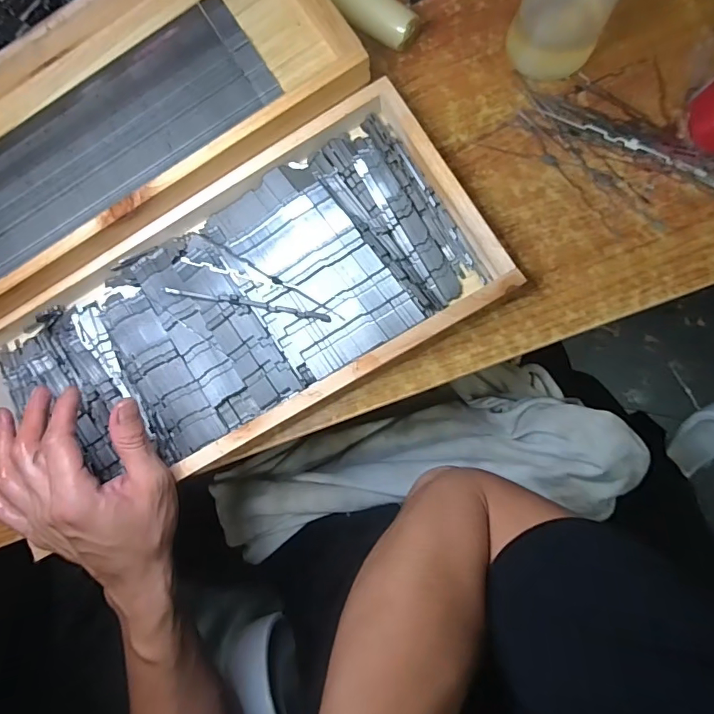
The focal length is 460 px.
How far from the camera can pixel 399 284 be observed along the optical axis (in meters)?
0.35

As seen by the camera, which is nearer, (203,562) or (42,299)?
(42,299)

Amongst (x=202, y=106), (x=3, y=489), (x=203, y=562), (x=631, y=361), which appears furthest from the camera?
(x=631, y=361)

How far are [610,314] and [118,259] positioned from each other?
1.294ft

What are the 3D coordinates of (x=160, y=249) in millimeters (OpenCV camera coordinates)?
(-172, -94, 374)

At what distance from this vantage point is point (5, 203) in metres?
0.36

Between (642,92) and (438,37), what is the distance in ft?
0.55

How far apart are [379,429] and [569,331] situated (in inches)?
11.57

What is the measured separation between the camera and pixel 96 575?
1.077 feet

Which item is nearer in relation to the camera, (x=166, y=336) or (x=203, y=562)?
(x=166, y=336)

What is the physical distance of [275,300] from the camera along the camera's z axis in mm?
360

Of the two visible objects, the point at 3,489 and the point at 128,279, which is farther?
the point at 128,279

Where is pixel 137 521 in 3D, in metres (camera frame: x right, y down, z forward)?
(-0.152, 0.111, 0.313)

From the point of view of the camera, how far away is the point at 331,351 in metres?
0.36

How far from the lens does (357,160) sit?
0.36m

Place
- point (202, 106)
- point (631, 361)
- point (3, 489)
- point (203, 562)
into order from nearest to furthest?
point (3, 489)
point (202, 106)
point (203, 562)
point (631, 361)

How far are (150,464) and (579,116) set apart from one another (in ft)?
1.38

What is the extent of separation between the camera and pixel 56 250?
0.33 meters

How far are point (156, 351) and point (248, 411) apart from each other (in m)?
0.09

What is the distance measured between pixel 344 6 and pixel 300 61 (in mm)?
59

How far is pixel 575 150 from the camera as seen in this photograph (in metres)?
0.37

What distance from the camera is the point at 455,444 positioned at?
0.55 meters

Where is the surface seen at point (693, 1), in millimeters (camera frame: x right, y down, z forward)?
(263, -283, 369)
